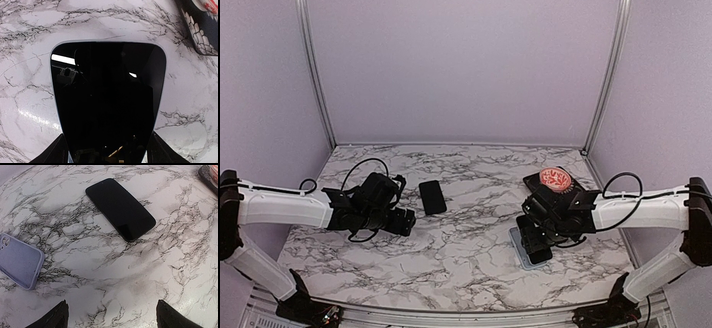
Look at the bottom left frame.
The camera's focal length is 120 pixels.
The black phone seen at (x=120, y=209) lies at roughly 20.0 centimeters from the camera.
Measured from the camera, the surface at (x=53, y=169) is 25.5 centimeters away.
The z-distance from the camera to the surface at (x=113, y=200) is 20.6 centimeters.
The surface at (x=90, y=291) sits 16.4 centimeters from the camera.
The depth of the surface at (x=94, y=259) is 17.9 centimeters.
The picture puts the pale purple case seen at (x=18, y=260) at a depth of 17.1 centimeters.
